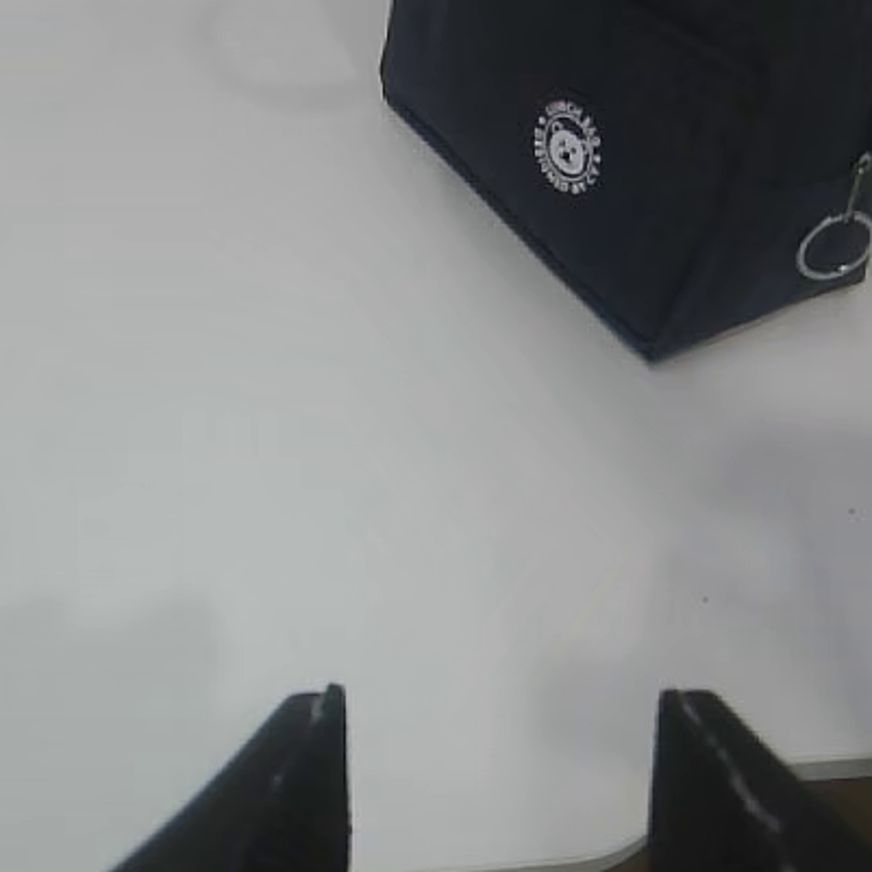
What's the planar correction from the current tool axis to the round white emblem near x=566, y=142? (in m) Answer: Right 0.03 m; up 0.05 m.
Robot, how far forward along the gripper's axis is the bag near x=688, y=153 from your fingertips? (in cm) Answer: About 27 cm.
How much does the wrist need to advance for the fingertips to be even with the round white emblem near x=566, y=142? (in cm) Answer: About 31 cm.
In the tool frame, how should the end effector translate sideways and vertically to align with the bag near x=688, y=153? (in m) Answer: Right 0.06 m; up 0.05 m.
